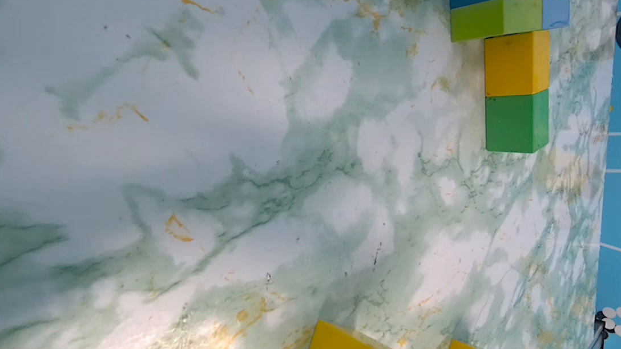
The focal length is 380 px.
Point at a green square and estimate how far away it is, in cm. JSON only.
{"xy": [517, 114], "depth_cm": 26.9}
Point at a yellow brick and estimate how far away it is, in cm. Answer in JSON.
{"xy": [517, 55], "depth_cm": 26.0}
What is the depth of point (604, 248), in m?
0.624
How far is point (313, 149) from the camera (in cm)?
17.3
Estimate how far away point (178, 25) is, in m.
0.128
